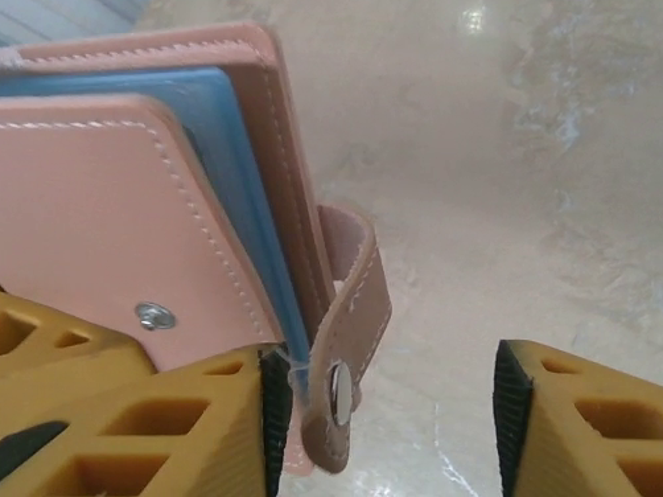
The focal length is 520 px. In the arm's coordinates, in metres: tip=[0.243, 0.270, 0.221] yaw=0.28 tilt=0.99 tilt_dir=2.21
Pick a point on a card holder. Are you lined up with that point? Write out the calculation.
Card holder: at (341, 352)
Where the gripper would land if lowered straight down: (589, 399)
Gap right in the image ~ -0.020 m
Gap up in the image ~ 0.005 m
Image right, in the arm's axes = (cos(yaw), sin(yaw)) = (cos(0.28), sin(0.28)) = (0.961, 0.276)
Image up, in the arm's axes = (-sin(yaw), cos(yaw)) = (-0.276, 0.961)
Move = gap right * image right + gap up * image up = -0.020 * (0.961, 0.276) + 0.005 * (-0.276, 0.961) = (-0.021, -0.001) m
Target = tip + move = (0.243, 0.270) + (-0.021, -0.001) = (0.222, 0.269) m
Distance to move = sqrt((-0.021)**2 + (-0.001)**2) = 0.021 m
Lined up (within 0.02 m)? 0.021 >= 0.02, so no
